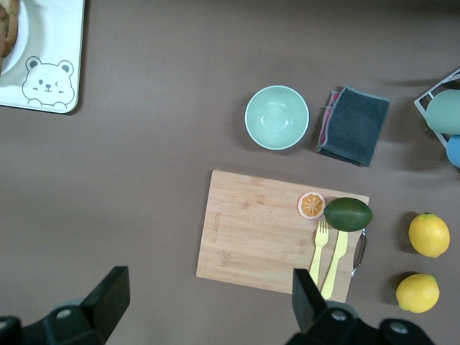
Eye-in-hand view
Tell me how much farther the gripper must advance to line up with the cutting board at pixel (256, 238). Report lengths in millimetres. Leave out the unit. 411
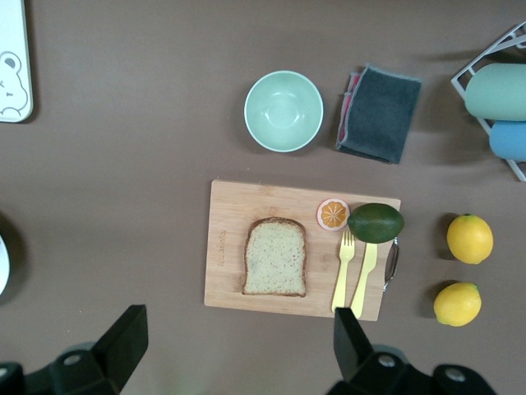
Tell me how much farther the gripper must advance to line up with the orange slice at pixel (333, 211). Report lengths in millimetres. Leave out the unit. 385
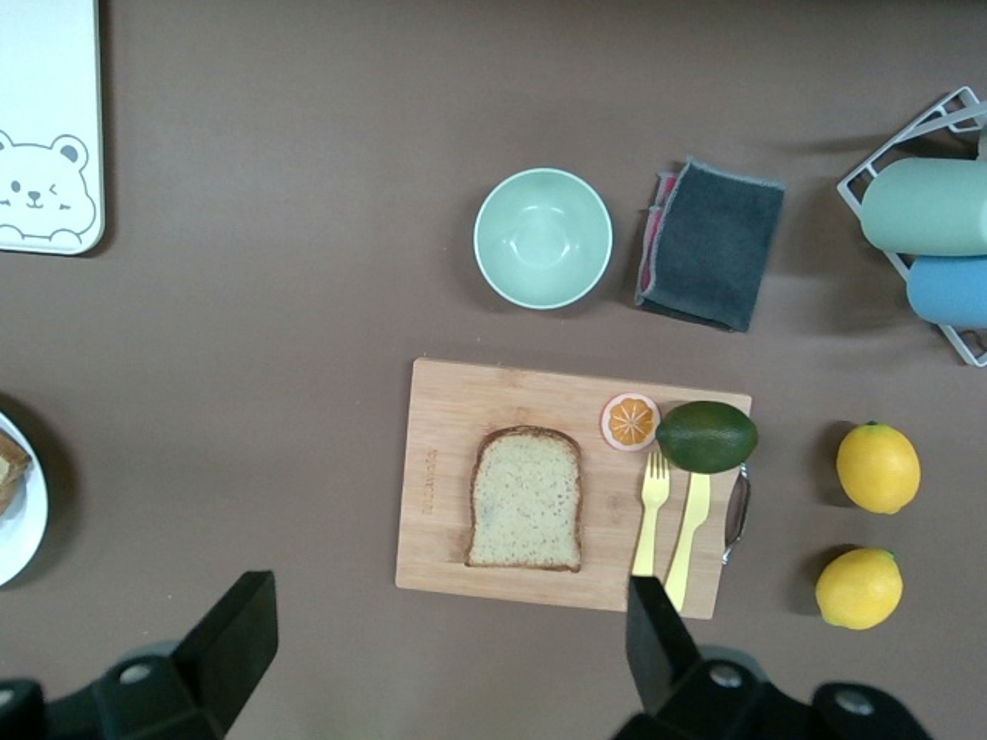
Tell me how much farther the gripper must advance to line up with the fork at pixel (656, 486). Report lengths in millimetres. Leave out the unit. 403
